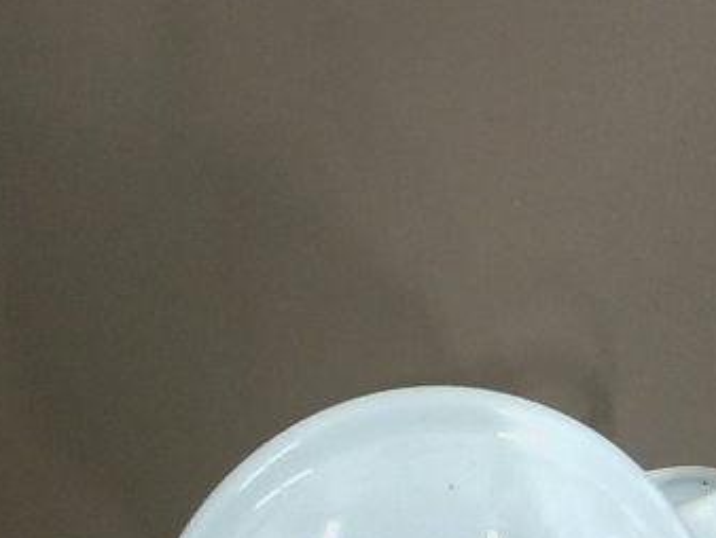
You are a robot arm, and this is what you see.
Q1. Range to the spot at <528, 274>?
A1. 323 millimeters or so.

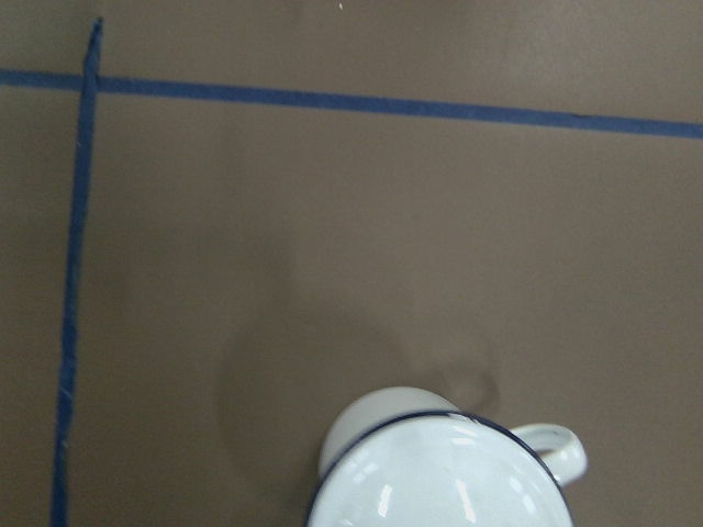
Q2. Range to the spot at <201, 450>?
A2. 314 millimeters or so.

